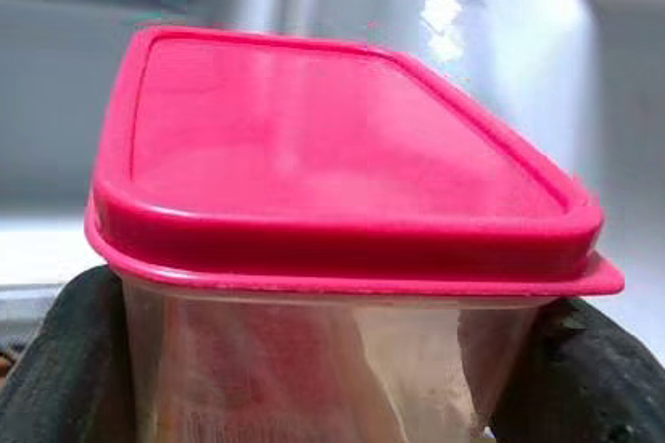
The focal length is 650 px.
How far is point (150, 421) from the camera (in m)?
0.089
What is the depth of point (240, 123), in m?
0.100
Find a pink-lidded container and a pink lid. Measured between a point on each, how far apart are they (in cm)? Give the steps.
Pink-lidded container: pixel (337, 245), depth ≈ 6.8 cm
Pink lid: pixel (234, 149), depth ≈ 8.7 cm
Gap across the image ≈ 1.7 cm
Depth gap = 8.7 − 6.8 = 1.9 cm
Distance = √(gap across the image² + depth gap²) = √(1.7² + 1.9²) = 2.5 cm
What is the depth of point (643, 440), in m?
0.062
